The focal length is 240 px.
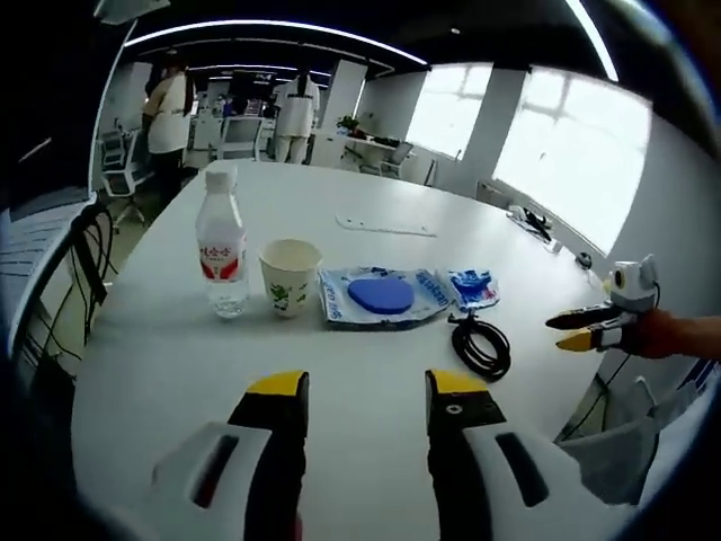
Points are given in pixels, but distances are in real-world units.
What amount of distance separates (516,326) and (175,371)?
1.808 feet

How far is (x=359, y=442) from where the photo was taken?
18.3 cm

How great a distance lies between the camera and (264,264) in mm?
239

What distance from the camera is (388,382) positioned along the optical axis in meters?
0.25

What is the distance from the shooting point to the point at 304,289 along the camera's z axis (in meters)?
0.27

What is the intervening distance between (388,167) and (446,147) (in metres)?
1.15

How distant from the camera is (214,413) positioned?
16.0 cm

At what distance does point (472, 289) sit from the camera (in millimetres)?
440

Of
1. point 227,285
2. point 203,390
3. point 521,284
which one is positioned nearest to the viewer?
point 203,390

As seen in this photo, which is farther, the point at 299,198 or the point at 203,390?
the point at 299,198

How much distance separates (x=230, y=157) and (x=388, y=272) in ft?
7.88

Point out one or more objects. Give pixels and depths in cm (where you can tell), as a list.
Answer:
- cable (482, 346)
- bottle (221, 241): 19.7 cm

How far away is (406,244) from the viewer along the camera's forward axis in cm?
55.4

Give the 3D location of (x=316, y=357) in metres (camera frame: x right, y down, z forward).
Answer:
(-0.059, 0.102, 0.253)

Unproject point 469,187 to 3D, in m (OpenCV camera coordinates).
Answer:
(1.388, -1.106, 2.919)

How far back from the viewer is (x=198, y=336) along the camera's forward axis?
0.721 ft

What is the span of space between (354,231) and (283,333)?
31.9 centimetres
